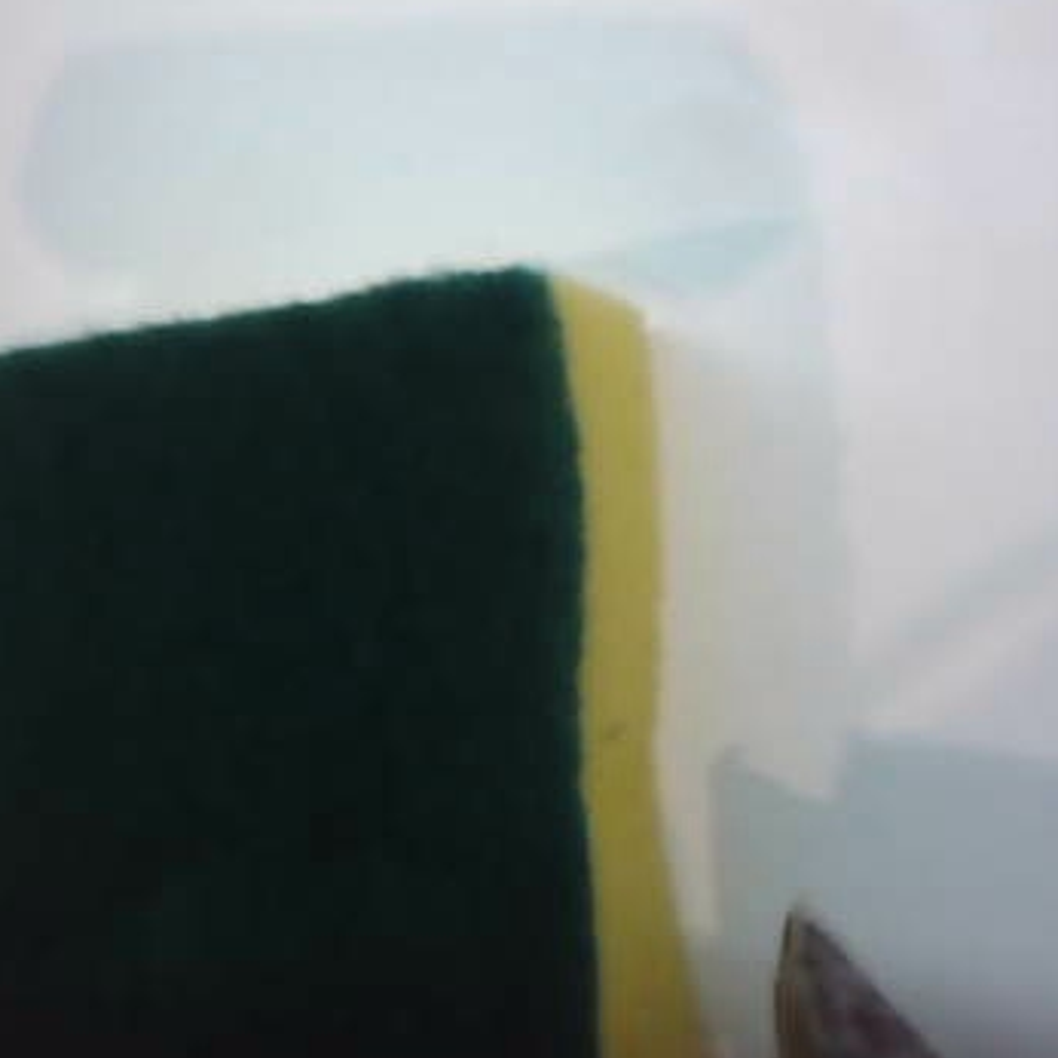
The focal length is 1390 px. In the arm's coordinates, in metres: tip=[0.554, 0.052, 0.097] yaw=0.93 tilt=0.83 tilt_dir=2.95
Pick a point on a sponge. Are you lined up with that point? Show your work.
Sponge: at (279, 594)
Where the gripper would land if it went straight down: (406, 896)
Error right in the image ≈ -0.011 m
Error up in the image ≈ 0.023 m
Image right, in the arm's axes = (cos(yaw), sin(yaw)) = (cos(0.93), sin(0.93)) = (0.598, 0.802)
Image up, in the arm's axes = (-sin(yaw), cos(yaw)) = (-0.802, 0.598)
Move = error right × image right + error up × image up = -0.011 × (0.598, 0.802) + 0.023 × (-0.802, 0.598) = (-0.025, 0.005) m
New position = tip + move = (0.554, 0.052) + (-0.025, 0.005) = (0.529, 0.057) m
Length of the move = √((-0.025)² + 0.005²) = 0.025 m
Lined up (within 0.02 m)? 0.025 ≥ 0.02, so no
